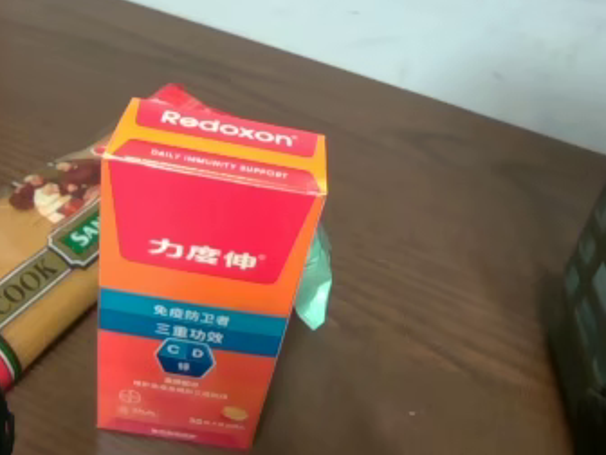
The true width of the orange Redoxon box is 0.07 meters.
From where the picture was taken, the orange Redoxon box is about 0.18 meters away.
